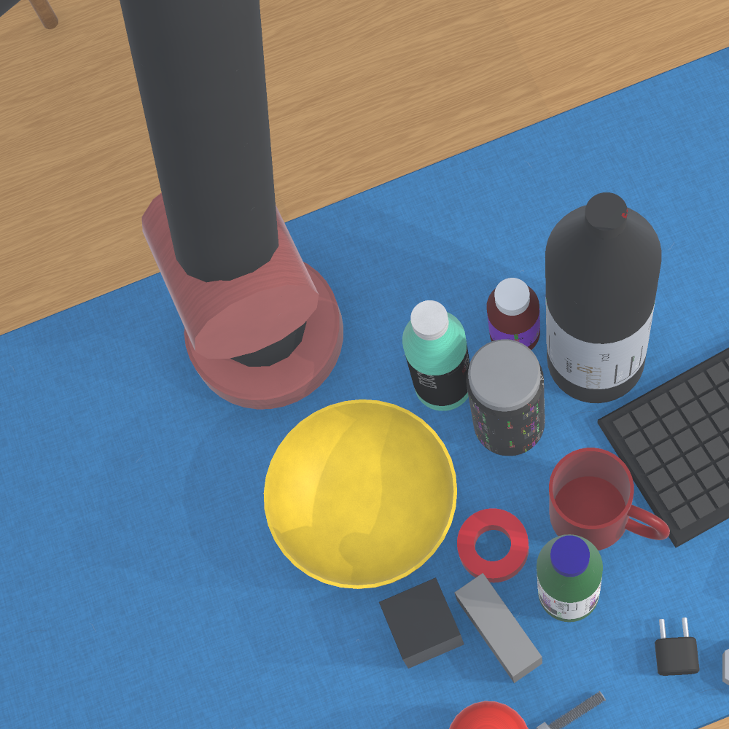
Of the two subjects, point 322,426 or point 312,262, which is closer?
point 322,426

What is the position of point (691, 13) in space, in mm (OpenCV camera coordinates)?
(544, -584, 2540)

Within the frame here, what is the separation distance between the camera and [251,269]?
3.908ft

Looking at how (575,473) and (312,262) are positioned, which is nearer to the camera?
(575,473)

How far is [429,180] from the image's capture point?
1460 millimetres

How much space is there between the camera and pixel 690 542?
51.80 inches

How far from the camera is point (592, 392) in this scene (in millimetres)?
1339

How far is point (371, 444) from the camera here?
1.365 meters

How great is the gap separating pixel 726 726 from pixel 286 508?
1074mm

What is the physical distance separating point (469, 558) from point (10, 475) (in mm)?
433

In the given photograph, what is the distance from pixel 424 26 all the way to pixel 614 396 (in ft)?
4.526

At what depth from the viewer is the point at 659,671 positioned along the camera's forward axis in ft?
4.156

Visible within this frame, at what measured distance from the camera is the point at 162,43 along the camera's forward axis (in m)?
0.905

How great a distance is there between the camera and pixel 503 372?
4.058ft

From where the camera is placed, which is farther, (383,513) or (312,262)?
(312,262)

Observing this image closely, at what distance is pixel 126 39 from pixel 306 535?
1.538 m

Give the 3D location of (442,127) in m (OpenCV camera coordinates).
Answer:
(0.128, -0.393, 2.525)
